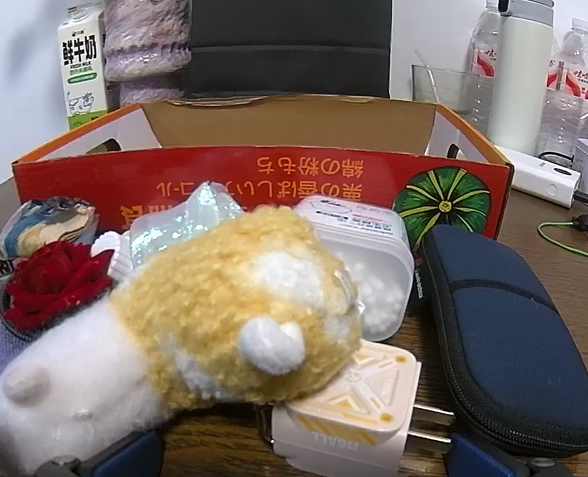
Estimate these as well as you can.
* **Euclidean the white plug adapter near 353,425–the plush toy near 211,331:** 1.9 inches
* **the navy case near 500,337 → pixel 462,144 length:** 8.6 inches
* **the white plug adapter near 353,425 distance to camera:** 4.6 inches
